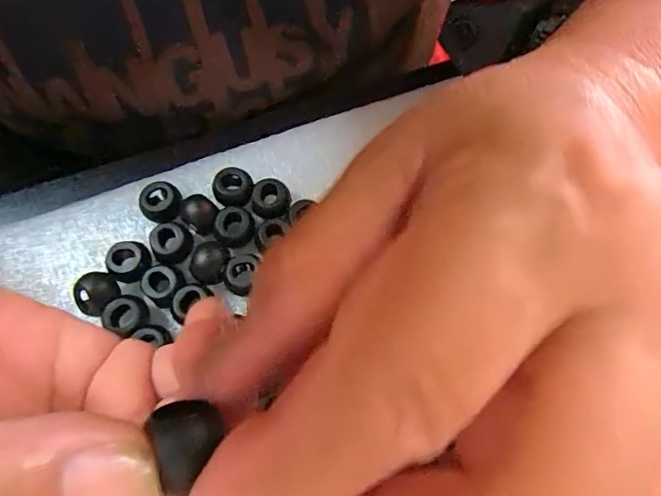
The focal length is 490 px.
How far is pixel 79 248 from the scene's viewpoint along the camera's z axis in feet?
0.690

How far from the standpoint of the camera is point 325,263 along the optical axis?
89 millimetres

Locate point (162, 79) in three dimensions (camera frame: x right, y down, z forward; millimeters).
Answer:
(-77, -77, 225)

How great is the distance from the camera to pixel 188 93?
231 millimetres

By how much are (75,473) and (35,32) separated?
17.9cm

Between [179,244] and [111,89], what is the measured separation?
0.260 ft

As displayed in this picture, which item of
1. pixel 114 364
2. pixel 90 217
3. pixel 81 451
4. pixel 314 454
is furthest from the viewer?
pixel 90 217

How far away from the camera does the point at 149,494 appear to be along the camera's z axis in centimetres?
8.1

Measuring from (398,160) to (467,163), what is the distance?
24 mm

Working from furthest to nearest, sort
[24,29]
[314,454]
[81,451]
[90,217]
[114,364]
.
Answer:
[90,217]
[24,29]
[114,364]
[81,451]
[314,454]

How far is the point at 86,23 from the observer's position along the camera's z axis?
20.0 centimetres

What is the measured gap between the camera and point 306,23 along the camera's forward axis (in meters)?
0.222

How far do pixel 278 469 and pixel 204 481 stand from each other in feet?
0.066

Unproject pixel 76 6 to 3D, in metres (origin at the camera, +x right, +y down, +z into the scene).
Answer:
(-0.101, -0.096, 0.195)

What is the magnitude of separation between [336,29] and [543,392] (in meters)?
0.205

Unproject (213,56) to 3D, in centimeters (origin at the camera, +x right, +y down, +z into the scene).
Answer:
(-5.4, -8.9, 22.7)

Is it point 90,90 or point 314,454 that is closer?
point 314,454

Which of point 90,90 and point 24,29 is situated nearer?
point 24,29

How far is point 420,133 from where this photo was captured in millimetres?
97

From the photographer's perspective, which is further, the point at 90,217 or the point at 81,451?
the point at 90,217

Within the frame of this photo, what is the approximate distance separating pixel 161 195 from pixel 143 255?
1.14 inches

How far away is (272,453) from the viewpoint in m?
0.066

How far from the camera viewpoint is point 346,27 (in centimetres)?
23.2
